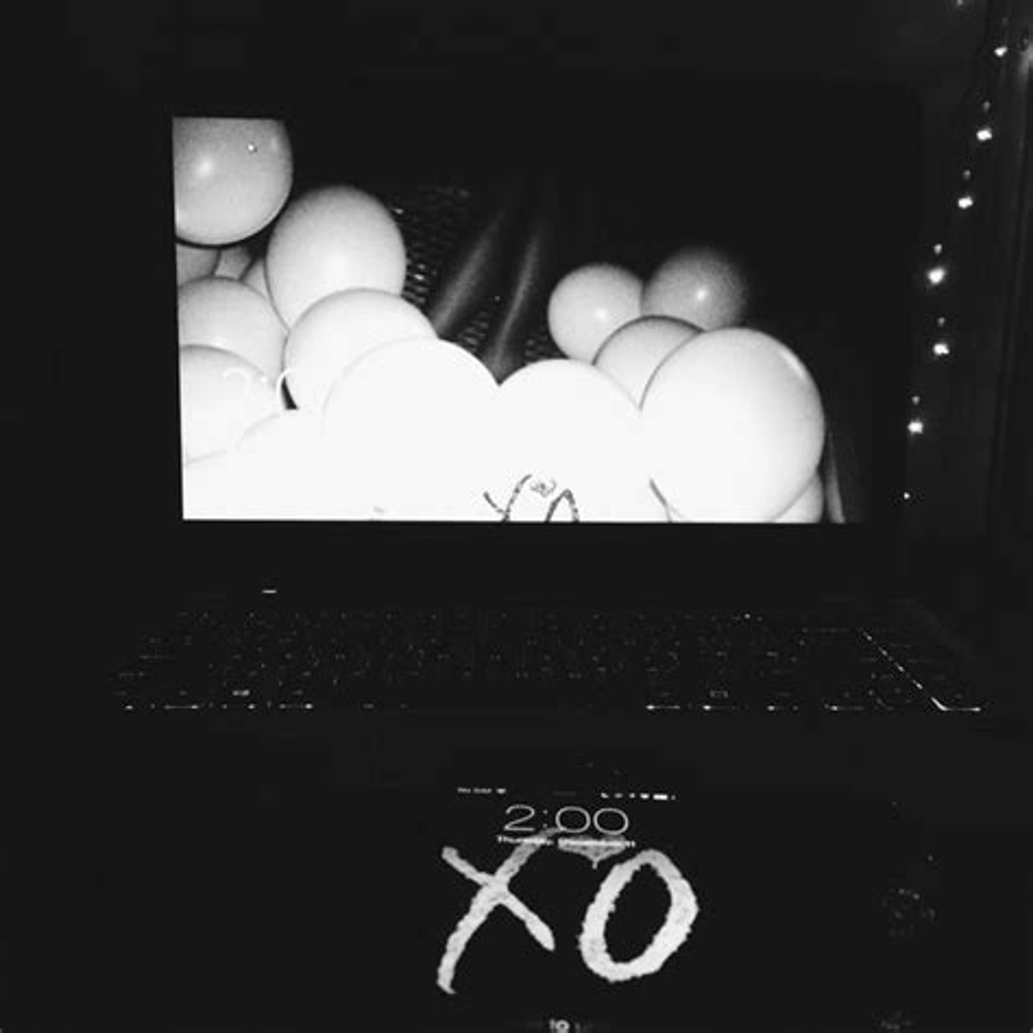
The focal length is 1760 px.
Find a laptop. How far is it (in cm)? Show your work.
Position in the image: (537, 412)
Edge pixels: (158, 412), (909, 393)
Span in pixels = √((909 - 158)² + (412 - 393)²) = 751 px
Real span ≈ 36.1 cm
Depth = focal length · real span / span in pixels = 1760 · 36.1 / 751 = 84.6 cm
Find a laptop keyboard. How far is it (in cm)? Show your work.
Position in the image: (545, 665)
Edge pixels: (127, 665), (970, 685)
Span in pixels = √((970 - 127)² + (685 - 665)²) = 843 px
Real span ≈ 35.4 cm
Depth = focal length · real span / span in pixels = 1760 · 35.4 / 843 = 73.9 cm
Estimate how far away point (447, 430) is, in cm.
85.0
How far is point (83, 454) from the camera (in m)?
0.897
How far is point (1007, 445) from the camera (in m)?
0.856
